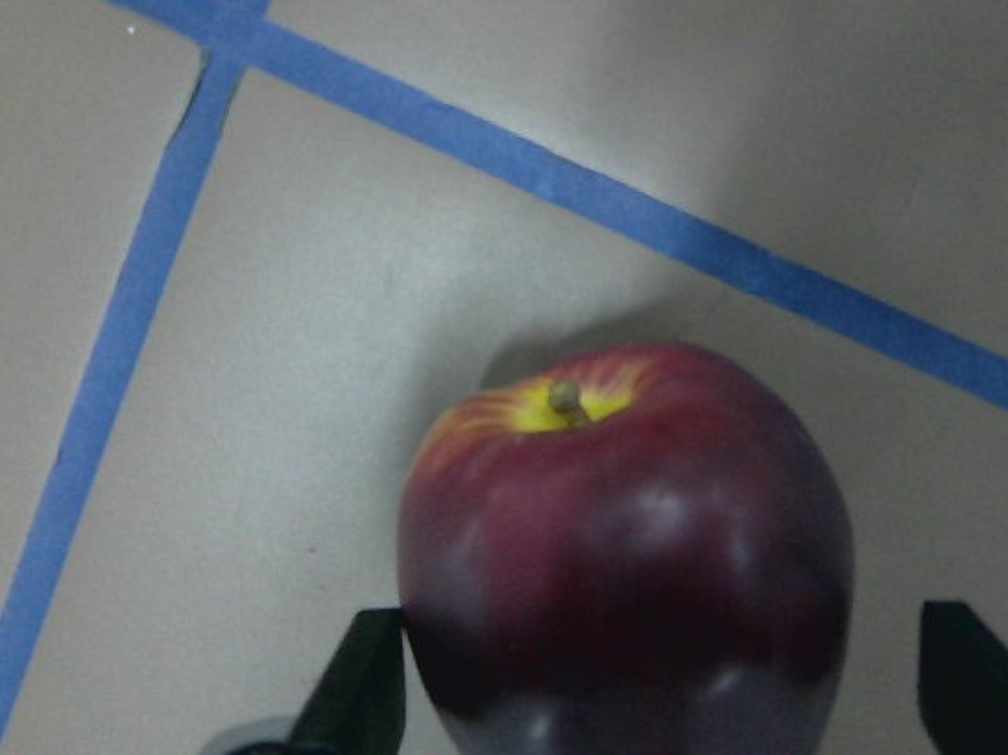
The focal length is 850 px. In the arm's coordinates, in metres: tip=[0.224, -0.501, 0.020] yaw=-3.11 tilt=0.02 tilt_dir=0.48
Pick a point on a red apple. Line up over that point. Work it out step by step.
Red apple: pixel (628, 576)
Where the gripper would land: (656, 623)
Offset right in the image ≈ -0.005 m
Offset up in the image ≈ 0.023 m
Image right, in the arm's axes = (cos(yaw), sin(yaw)) = (cos(-3.11), sin(-3.11)) = (-1.000, -0.032)
Image up, in the arm's axes = (-sin(yaw), cos(yaw)) = (0.032, -1.000)
Move = offset right · image right + offset up · image up = -0.005 · (-1.000, -0.032) + 0.023 · (0.032, -1.000) = (0.006, -0.023) m
New position = tip + move = (0.224, -0.501) + (0.006, -0.023) = (0.230, -0.524) m
Distance to move = √(0.006² + (-0.023)²) = 0.024 m
Lined up to begin with (within 0.02 m)? 0.024 ≥ 0.02, so no
